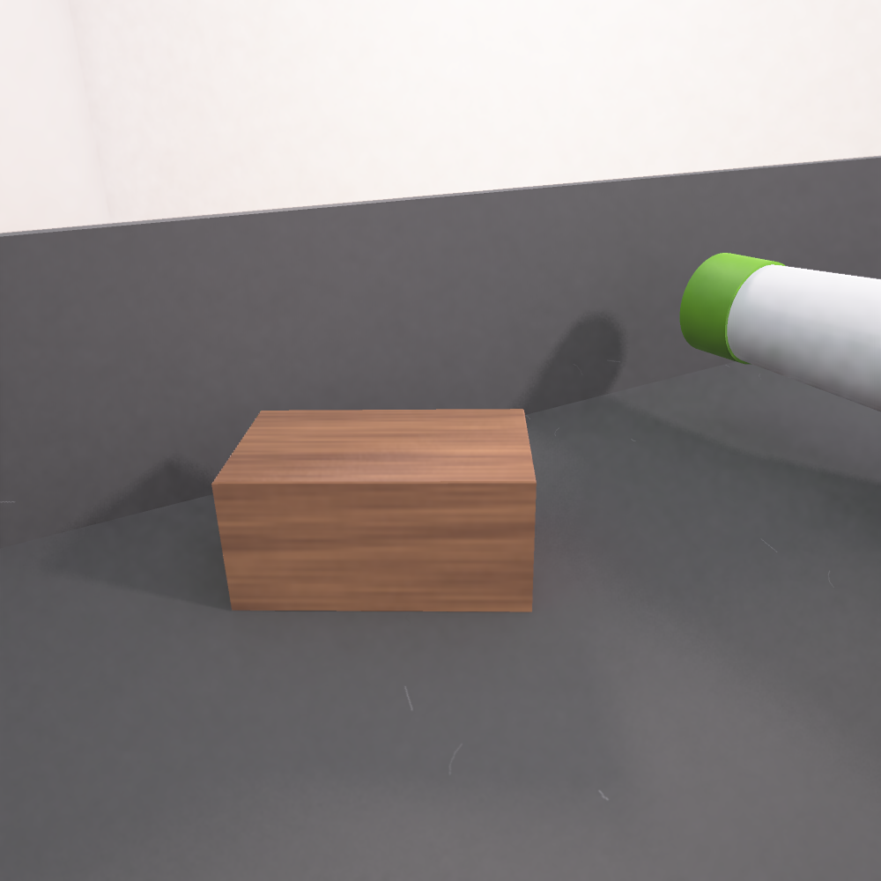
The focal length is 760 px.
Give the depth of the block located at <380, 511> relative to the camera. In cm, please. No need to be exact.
About 15 cm.
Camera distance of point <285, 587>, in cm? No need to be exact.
About 16 cm.
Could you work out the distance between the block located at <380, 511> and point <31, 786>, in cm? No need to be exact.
About 7 cm.
